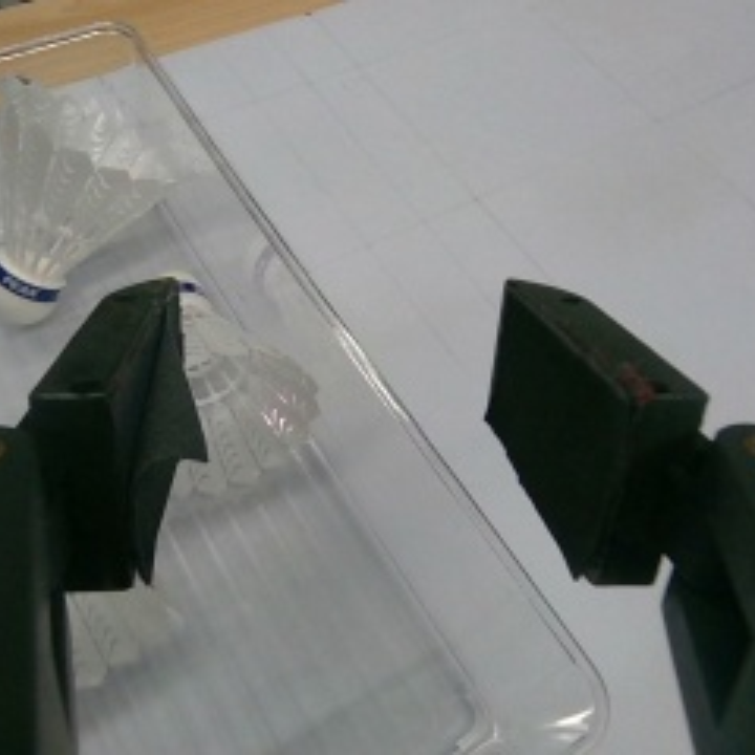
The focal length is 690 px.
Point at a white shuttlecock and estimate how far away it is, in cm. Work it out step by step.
Location: (86, 171)
Endpoints: (3, 200), (147, 209)
Apparent size = √((147 − 3)² + (209 − 200)²) = 144 px
Physical size ≈ 4.6 cm
Distance = focal length × physical size / apparent size = 690 × 4.6 / 144 = 22.0 cm
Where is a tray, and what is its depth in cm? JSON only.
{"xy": [366, 637], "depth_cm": 21.6}
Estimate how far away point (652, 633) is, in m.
0.22
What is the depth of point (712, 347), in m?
0.28
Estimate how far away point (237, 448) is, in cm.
23.8
